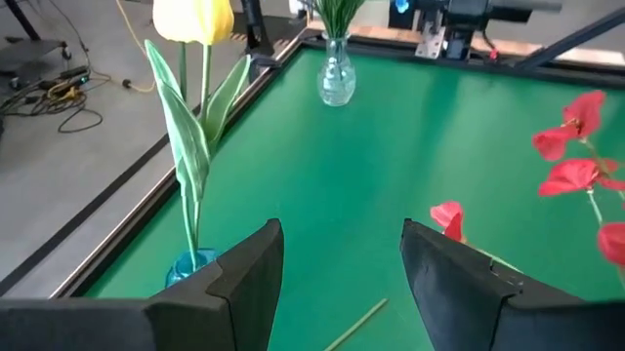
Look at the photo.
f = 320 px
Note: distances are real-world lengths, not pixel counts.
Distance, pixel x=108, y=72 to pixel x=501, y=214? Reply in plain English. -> The direct distance between pixel x=108, y=72 and pixel x=501, y=214 works out to 3.12m.
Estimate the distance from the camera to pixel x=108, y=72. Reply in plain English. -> Along the camera's viewing axis, pixel x=108, y=72 is 2.64m out.
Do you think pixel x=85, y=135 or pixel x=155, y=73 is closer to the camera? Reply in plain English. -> Pixel x=85, y=135 and pixel x=155, y=73 differ in depth, and the closer of them is pixel x=155, y=73.
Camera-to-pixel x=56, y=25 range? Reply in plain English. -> Looking through the camera, pixel x=56, y=25 is about 3.23m away.
